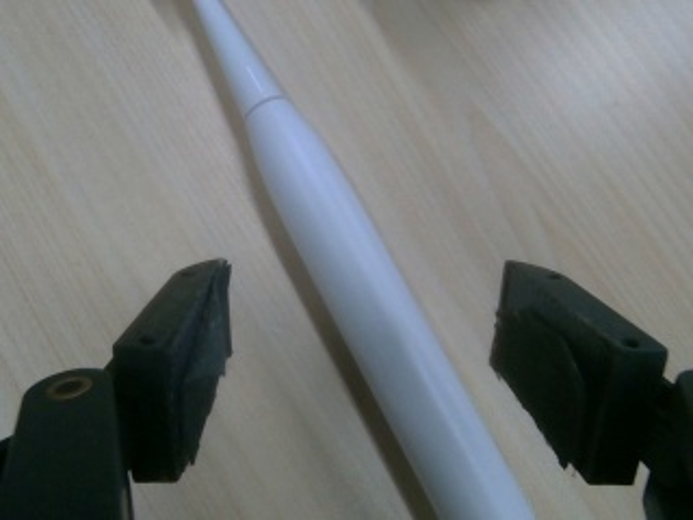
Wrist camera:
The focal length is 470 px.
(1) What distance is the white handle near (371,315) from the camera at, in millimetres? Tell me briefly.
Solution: Maybe 142 mm.
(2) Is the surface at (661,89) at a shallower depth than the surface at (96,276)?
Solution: no
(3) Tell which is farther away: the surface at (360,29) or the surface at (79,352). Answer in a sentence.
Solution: It's the surface at (360,29).
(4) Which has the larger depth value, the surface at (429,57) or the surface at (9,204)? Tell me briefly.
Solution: The surface at (429,57), by depth.
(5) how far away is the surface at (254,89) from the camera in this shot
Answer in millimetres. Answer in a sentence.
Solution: It's 153 mm away.
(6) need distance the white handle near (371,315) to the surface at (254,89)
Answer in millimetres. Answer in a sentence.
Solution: My estimate is 83 mm.
